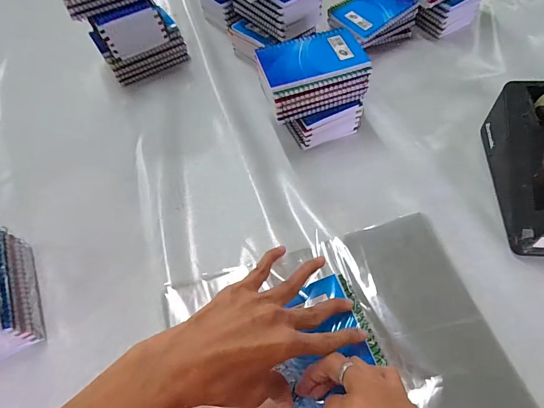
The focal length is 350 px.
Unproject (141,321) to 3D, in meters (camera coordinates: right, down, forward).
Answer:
(-0.145, 0.132, 0.407)

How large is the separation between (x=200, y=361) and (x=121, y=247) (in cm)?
27.8

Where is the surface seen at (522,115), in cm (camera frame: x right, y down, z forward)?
(29.7, -10.5, 39.1)

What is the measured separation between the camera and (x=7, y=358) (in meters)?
0.404

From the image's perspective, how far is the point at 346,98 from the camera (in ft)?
1.515

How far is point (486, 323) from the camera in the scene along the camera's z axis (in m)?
0.356

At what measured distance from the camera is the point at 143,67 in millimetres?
620

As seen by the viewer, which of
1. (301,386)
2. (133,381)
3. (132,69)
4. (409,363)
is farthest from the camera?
(132,69)

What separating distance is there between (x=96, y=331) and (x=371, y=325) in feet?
1.003

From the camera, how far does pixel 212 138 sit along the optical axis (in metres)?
0.530

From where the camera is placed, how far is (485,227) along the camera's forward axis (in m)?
0.407

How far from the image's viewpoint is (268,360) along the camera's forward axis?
250 mm

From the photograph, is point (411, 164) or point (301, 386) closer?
point (301, 386)

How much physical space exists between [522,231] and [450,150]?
157 mm

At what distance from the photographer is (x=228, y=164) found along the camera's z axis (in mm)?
499

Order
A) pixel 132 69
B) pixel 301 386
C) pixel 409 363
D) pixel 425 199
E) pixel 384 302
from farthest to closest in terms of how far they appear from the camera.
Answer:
pixel 132 69
pixel 425 199
pixel 384 302
pixel 409 363
pixel 301 386

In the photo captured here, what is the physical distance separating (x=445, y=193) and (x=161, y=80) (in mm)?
505

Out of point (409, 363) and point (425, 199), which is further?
point (425, 199)

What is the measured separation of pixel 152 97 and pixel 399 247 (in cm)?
47.0

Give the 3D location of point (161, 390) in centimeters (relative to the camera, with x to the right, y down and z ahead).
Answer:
(-6.6, 11.2, 21.8)

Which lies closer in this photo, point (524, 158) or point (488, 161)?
point (524, 158)

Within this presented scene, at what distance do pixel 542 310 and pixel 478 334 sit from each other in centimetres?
8.1

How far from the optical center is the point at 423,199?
442 mm
